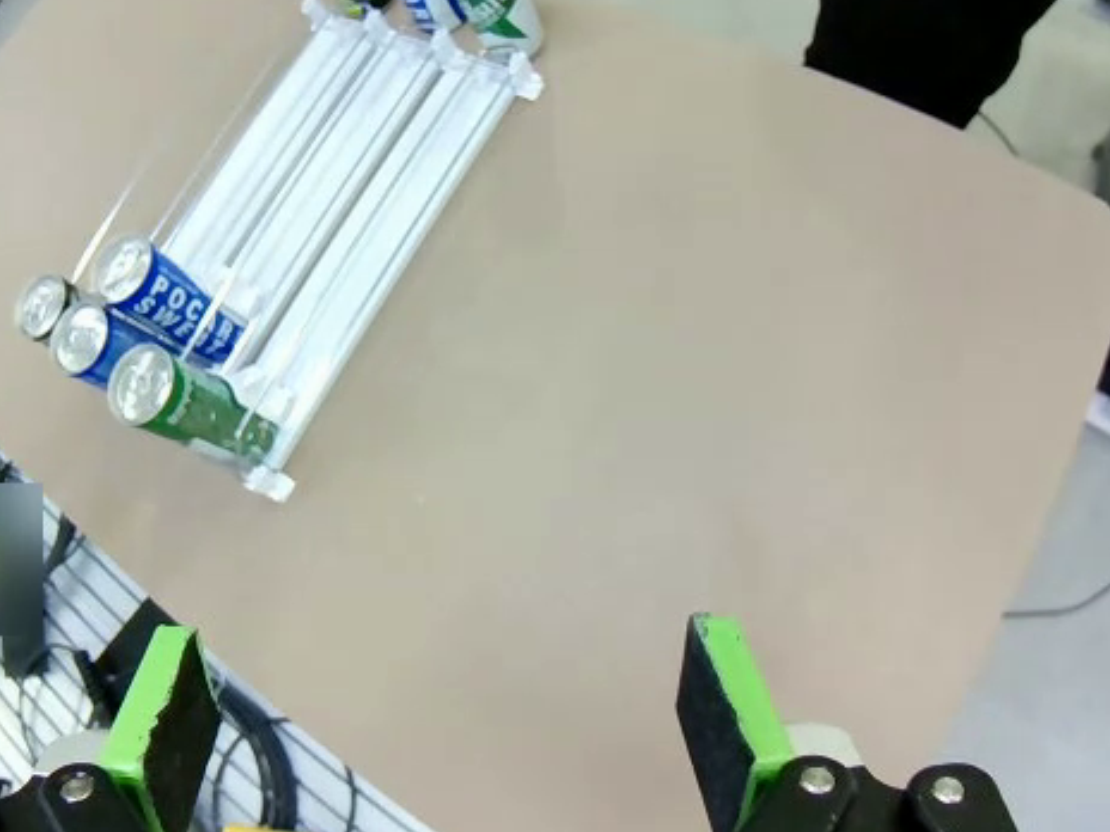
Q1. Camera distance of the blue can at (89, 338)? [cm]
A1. 54 centimeters

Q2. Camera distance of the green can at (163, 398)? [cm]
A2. 51 centimeters

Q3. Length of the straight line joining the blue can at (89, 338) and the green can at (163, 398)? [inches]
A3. 3 inches

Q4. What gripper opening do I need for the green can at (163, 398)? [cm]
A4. 5 centimeters

